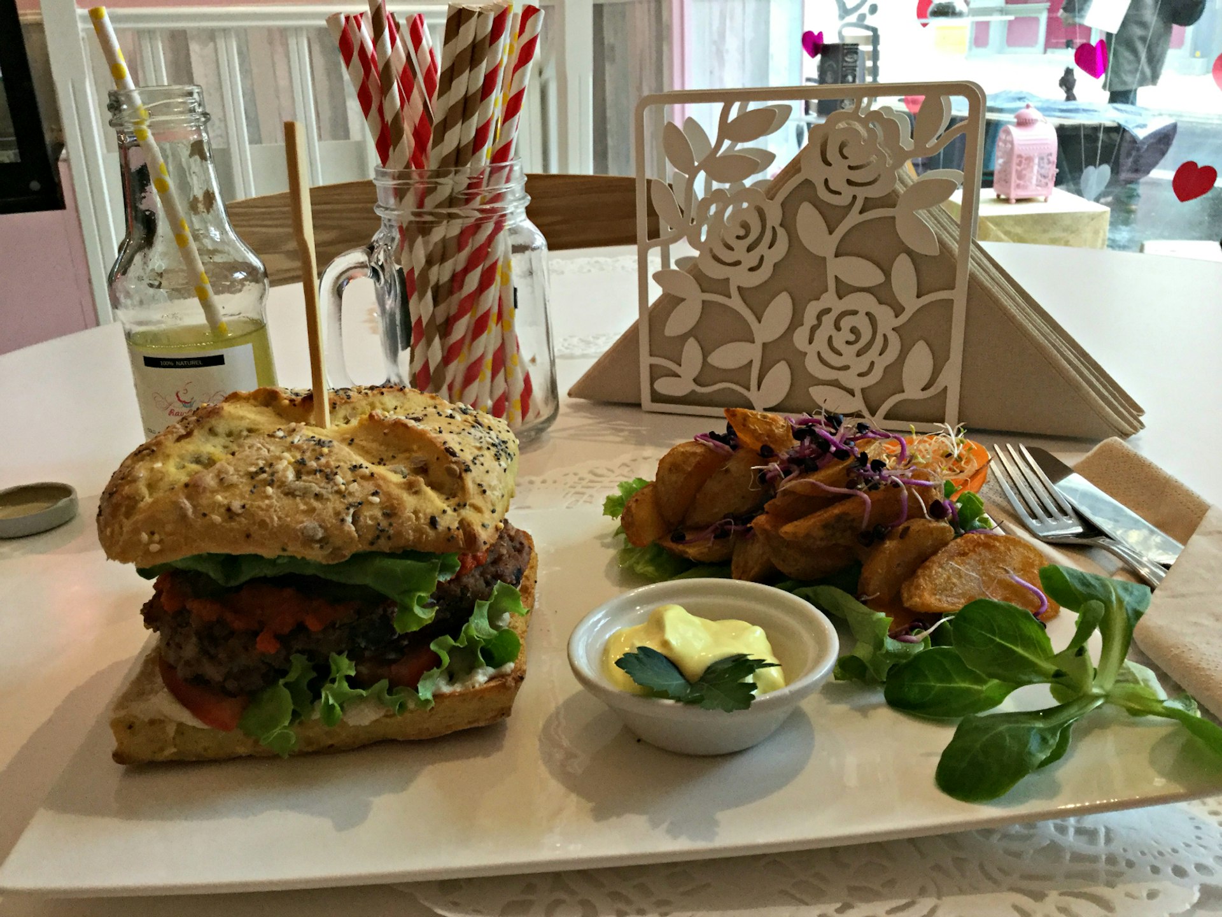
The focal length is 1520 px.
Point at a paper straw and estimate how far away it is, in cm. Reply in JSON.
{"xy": [501, 156], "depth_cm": 61.7}
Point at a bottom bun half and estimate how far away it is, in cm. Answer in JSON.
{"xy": [312, 735], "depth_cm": 43.1}
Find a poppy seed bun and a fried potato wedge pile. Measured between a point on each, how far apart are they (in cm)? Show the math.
Poppy seed bun: at (314, 478), depth ≈ 44.2 cm
Fried potato wedge pile: at (826, 519), depth ≈ 48.4 cm
Difference across the image ≈ 15.5 cm
Depth difference = 48.4 - 44.2 = 4.2 cm
Distance = √(difference across the image² + depth difference²) = √(15.5² + 4.2²) = 16.1 cm
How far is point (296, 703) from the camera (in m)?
0.43
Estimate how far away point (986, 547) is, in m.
0.47
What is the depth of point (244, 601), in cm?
44.2
